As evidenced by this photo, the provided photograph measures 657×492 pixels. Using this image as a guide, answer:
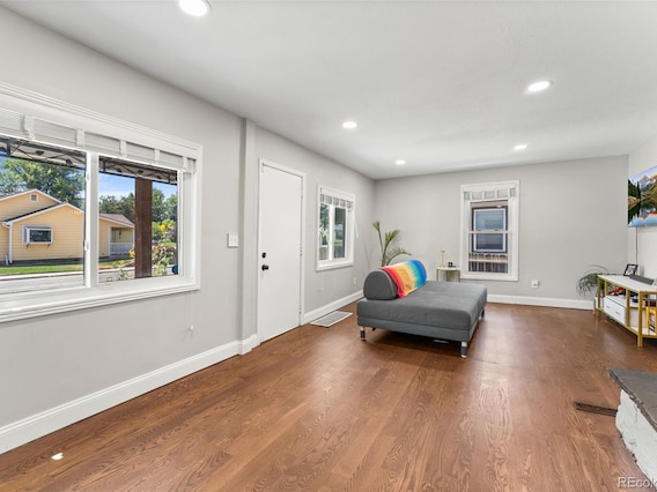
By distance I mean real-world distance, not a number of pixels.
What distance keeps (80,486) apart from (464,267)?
234 inches

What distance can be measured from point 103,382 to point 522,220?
617cm

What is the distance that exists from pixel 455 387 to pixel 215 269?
7.64 ft

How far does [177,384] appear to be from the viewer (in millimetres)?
2549

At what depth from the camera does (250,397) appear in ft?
7.65

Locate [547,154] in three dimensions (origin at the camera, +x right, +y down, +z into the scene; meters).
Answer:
(3.31, -1.39, 4.81)

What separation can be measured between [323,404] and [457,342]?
2.03 metres

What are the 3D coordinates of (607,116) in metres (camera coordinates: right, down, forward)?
(2.90, -1.35, 3.32)

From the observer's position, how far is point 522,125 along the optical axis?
3.58m

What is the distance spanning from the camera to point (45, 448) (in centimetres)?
174

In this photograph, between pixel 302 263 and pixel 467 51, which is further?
pixel 302 263

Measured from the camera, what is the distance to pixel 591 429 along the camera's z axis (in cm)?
197

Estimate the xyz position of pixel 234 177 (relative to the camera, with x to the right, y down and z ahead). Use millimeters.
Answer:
(-961, -700, 3167)

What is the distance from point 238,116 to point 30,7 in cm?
168

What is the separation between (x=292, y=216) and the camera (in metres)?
4.10

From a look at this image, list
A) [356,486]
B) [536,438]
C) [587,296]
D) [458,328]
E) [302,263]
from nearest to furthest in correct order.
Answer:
[356,486] → [536,438] → [458,328] → [302,263] → [587,296]

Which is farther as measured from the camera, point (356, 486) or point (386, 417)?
point (386, 417)

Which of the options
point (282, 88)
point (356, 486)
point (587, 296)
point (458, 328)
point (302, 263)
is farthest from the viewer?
point (587, 296)

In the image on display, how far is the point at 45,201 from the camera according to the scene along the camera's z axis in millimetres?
1978

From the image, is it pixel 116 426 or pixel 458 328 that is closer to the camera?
pixel 116 426

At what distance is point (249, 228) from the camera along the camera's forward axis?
10.8 ft

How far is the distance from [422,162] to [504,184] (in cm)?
164

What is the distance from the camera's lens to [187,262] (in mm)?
2790
